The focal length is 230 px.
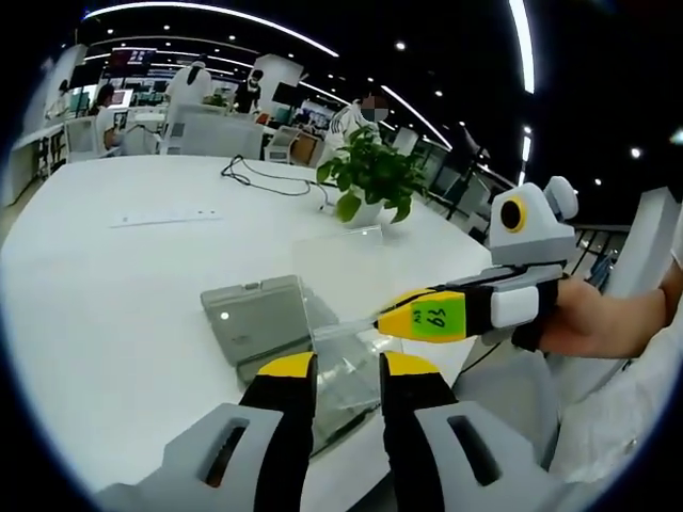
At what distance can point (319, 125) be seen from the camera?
482.1 cm

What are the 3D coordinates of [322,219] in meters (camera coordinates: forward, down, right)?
(0.683, -0.109, -0.073)

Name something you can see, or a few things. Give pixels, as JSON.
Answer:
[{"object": "divider", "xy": [343, 267]}]

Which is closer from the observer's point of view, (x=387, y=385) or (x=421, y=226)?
(x=387, y=385)

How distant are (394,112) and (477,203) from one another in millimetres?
3006

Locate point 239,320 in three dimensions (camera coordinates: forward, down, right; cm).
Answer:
(25.0, 8.2, -13.3)

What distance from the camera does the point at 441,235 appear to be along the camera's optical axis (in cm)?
115.0

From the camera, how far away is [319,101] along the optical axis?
181.77 inches

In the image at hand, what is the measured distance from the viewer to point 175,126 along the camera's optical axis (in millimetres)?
1081

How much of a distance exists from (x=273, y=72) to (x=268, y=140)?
293.5 cm

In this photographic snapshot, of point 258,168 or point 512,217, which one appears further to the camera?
point 258,168

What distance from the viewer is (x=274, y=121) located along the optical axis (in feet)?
10.22

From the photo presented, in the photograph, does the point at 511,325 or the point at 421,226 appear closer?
the point at 511,325

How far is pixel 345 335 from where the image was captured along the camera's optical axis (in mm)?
119

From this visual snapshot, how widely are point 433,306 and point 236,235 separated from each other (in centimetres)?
43.8

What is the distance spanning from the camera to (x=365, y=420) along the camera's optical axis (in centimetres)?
22.0

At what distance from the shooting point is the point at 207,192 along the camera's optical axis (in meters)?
0.54

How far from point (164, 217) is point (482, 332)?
56.3cm
